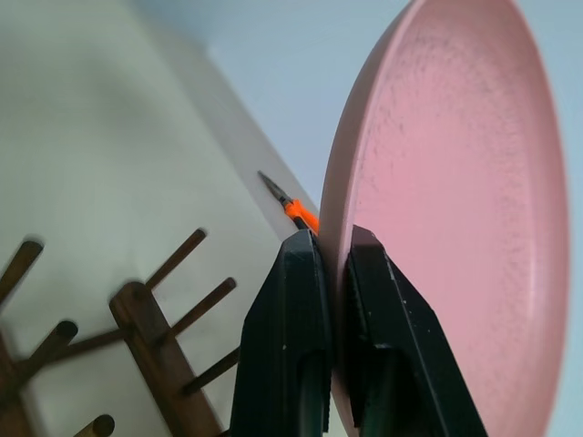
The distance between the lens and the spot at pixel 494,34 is 15.8 cm.
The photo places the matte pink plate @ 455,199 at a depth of 16.6 cm.
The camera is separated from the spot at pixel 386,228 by 13.1 cm.
